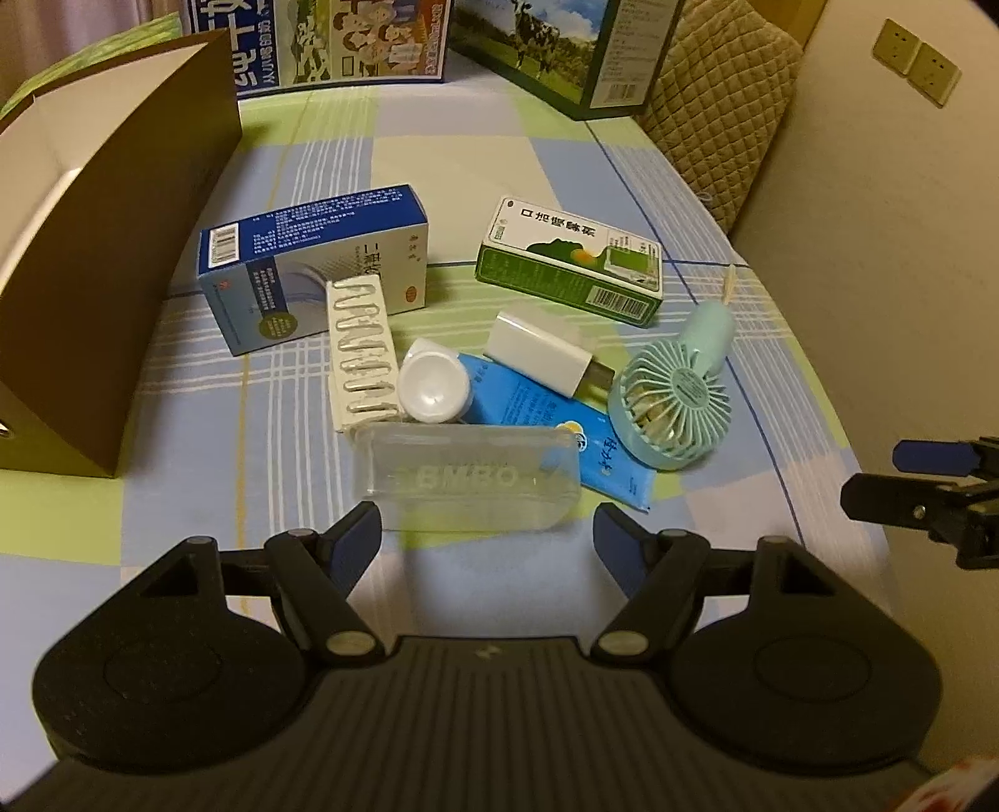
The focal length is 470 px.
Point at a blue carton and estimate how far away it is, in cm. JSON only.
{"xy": [265, 269], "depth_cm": 20.4}
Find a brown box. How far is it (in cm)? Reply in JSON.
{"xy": [154, 130], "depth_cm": 19.6}
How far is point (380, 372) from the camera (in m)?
0.195
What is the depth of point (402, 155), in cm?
35.6
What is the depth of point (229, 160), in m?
0.332
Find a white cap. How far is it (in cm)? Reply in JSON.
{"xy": [435, 387], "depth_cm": 17.3}
